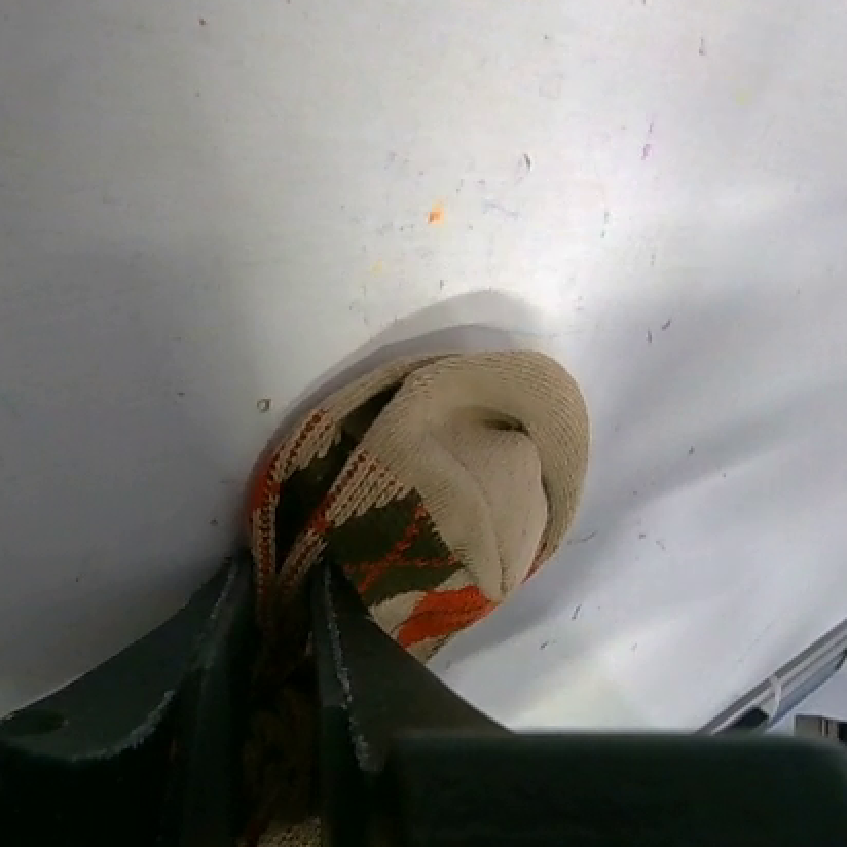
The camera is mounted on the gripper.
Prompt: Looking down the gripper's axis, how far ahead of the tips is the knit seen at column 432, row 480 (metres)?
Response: 0.011 metres

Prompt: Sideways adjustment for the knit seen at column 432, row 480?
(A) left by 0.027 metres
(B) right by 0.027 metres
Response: B

